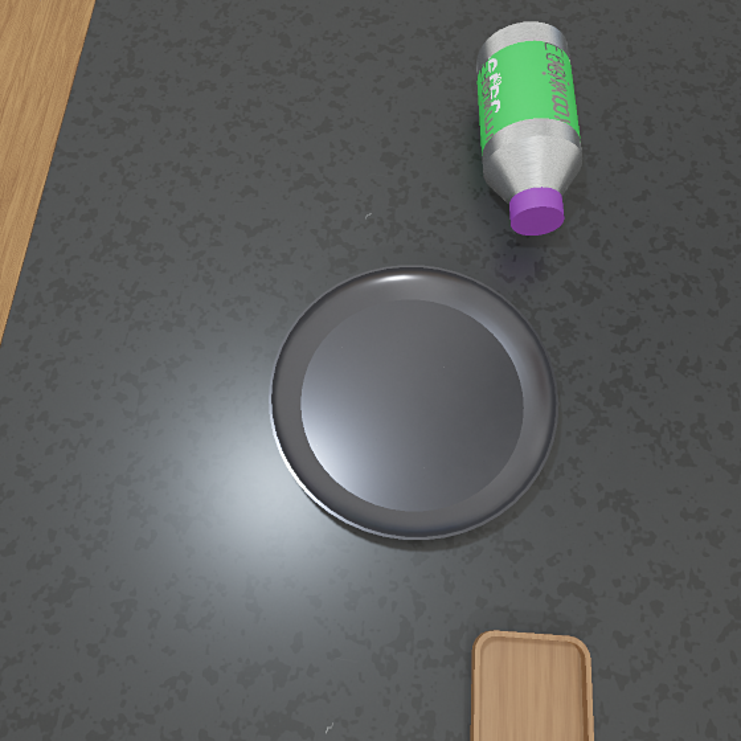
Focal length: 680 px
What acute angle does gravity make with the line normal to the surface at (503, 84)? Approx. 40 deg.
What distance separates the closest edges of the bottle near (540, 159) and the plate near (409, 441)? Approx. 0.038 m.
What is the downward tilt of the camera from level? Approx. 69 deg.
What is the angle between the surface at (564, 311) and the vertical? Approx. 90 deg.
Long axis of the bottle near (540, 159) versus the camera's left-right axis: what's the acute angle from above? Approx. 90 deg.
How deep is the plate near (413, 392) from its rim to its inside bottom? Approx. 0.012 m.
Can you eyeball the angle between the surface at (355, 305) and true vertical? Approx. 65 deg.
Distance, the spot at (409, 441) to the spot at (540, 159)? Approx. 0.173 m.
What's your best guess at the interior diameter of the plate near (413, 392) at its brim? Approx. 0.154 m.
